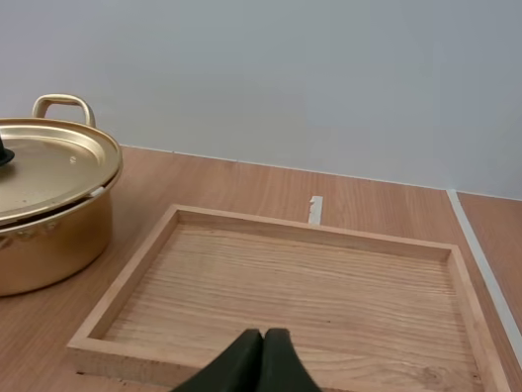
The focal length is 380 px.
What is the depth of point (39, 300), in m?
0.27
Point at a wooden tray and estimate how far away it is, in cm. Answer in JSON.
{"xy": [380, 311], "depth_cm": 28.8}
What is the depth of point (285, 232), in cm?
34.1
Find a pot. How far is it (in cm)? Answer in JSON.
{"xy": [54, 168], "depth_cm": 28.1}
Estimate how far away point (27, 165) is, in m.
0.27
